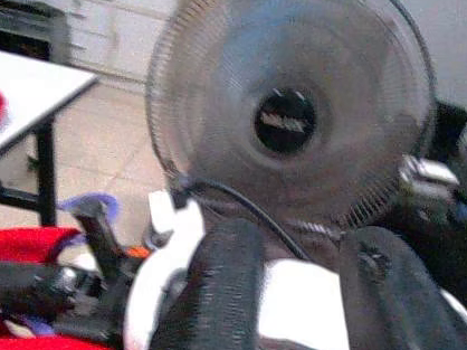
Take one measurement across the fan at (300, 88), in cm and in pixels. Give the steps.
True size ≈ 46.6 cm
Edges: (162, 36), (429, 138)
Apparent size = sqrt((429 - 162)^2 + (138 - 36)^2) = 286 px
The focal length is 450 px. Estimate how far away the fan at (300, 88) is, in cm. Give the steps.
Distance = focal length * true size / apparent size = 450 * 46.6 / 286 = 73.3 cm
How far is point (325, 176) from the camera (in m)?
0.789
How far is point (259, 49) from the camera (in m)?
0.701
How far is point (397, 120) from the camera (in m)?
0.734
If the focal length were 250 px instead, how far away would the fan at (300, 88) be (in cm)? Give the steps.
Distance = focal length * true size / apparent size = 250 * 46.6 / 286 = 40.7 cm
